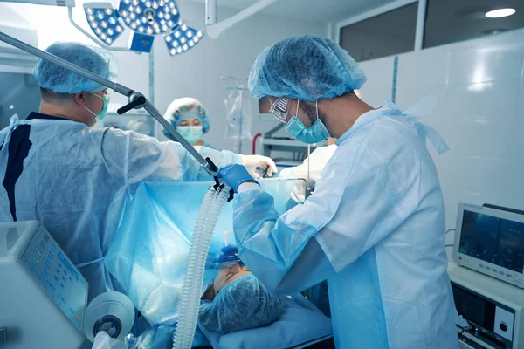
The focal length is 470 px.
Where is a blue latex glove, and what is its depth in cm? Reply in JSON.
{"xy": [235, 175], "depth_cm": 115.3}
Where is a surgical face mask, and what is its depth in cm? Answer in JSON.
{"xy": [306, 132], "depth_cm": 123.1}
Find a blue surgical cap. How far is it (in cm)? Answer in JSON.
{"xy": [305, 70], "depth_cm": 114.1}
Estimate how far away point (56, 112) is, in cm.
129.6
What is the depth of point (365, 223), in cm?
98.9
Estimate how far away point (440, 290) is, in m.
1.052
